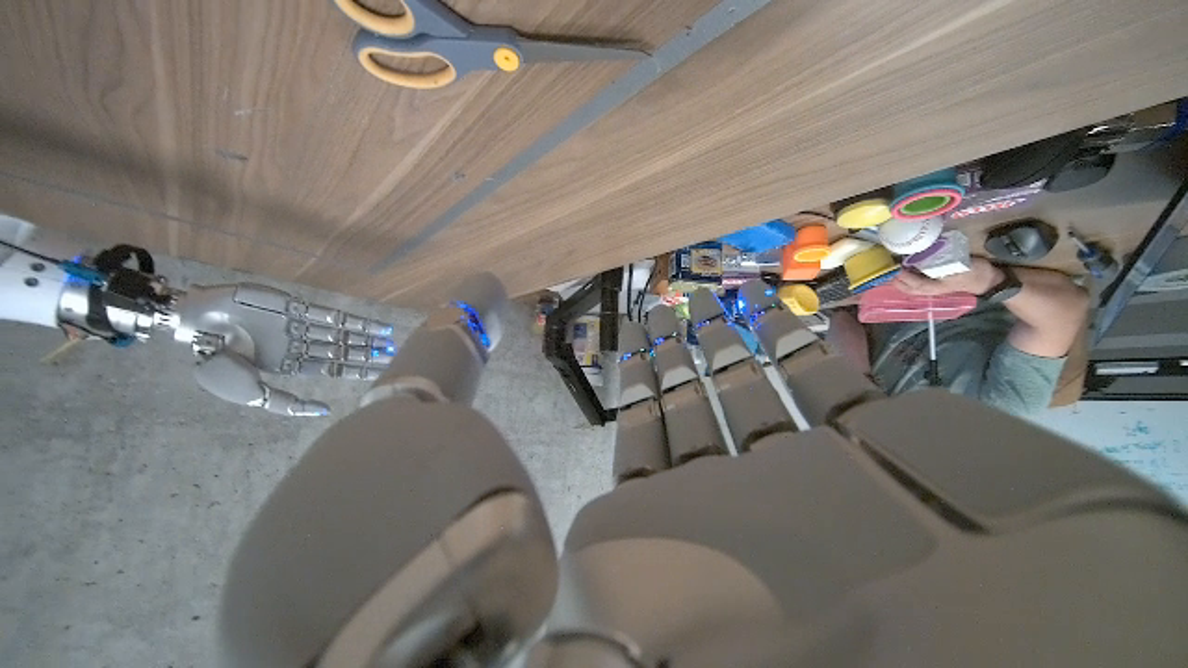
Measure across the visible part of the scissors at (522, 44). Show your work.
Actual size ~ 17.2 cm
Edge pixels: (353, 44), (615, 44)
Size in pixels = 615 - 353 = 262 px
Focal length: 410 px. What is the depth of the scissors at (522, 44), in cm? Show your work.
Distance = focal length * actual size / size in pixels = 410 * 17.2 / 262 = 26.9 cm
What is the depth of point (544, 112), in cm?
33.5
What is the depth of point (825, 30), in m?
0.255
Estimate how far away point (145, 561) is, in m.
0.705
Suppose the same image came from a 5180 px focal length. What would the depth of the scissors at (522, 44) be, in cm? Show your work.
Distance = focal length * actual size / size in pixels = 5180 * 17.2 / 262 = 340.1 cm
